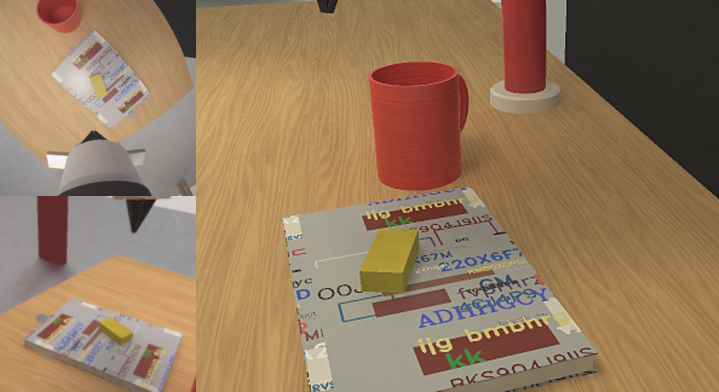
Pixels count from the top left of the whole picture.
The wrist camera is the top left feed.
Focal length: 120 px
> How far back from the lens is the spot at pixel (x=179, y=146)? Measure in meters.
Depth: 1.411 meters.
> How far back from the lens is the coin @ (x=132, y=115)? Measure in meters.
Depth: 0.390 meters.
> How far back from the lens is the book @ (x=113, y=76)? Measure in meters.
Depth: 0.327 meters.
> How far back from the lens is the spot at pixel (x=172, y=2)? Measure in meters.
Depth: 0.381 meters.
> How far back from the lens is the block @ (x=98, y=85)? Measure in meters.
Depth: 0.316 meters.
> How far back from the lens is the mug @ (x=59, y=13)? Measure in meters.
Depth: 0.265 meters.
